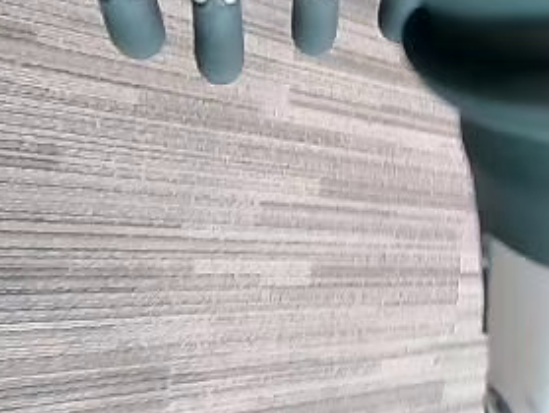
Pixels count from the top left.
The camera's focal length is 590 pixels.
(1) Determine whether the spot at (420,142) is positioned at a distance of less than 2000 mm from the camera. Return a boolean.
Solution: true
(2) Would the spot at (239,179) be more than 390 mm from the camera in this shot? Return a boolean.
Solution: true
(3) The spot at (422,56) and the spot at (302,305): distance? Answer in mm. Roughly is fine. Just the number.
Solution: 750
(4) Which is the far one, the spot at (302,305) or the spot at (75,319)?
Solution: spot at (302,305)
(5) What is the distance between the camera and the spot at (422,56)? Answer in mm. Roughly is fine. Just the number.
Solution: 64
